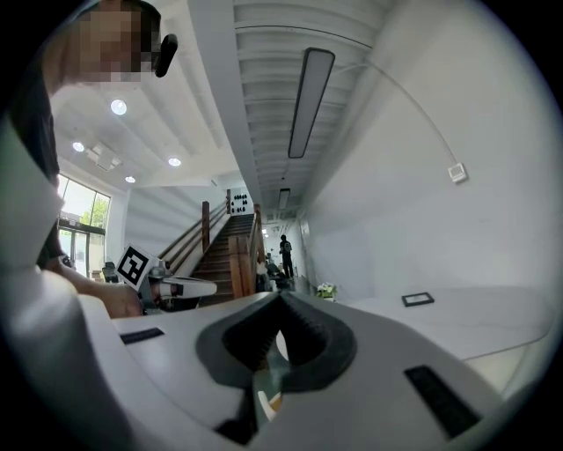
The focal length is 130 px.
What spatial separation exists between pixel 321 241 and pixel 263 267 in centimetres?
133.0

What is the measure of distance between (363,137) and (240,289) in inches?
71.98

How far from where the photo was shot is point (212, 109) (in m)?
3.175

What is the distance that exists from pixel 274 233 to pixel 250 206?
7.655ft

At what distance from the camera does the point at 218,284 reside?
78.83 inches

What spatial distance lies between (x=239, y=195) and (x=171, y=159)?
3.605m

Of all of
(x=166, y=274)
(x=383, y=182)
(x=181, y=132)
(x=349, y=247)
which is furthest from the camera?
(x=181, y=132)

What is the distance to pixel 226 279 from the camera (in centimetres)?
214.6

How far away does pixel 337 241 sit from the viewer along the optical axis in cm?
197.4

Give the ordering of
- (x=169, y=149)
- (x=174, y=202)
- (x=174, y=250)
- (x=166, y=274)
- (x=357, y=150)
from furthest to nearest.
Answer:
(x=169, y=149)
(x=174, y=202)
(x=174, y=250)
(x=357, y=150)
(x=166, y=274)

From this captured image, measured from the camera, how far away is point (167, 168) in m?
4.323

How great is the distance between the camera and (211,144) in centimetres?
441.1

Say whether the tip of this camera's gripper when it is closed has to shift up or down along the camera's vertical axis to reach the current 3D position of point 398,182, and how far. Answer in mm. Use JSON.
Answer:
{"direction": "up", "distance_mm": 388}

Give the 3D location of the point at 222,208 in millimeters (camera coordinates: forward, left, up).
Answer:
(4730, 2311, 663)

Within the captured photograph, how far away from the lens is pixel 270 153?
1960mm

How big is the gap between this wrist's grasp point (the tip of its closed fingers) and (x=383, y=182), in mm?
1306

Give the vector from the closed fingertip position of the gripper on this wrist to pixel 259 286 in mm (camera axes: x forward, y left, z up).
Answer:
(2127, 427, -1035)

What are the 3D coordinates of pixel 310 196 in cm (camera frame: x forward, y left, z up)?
(299.5, -64.0, 67.1)

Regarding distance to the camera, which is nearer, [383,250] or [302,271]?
[383,250]

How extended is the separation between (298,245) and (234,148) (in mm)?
3745

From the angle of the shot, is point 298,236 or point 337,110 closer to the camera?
point 337,110

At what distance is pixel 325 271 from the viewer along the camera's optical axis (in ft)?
8.508

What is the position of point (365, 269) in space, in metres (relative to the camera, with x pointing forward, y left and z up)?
(1.326, -0.931, -0.500)

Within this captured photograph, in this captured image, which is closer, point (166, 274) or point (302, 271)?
point (166, 274)

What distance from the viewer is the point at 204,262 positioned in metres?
2.561

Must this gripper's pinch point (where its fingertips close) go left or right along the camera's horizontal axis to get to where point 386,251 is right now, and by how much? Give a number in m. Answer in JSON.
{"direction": "right", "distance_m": 0.941}

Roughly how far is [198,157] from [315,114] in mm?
5627
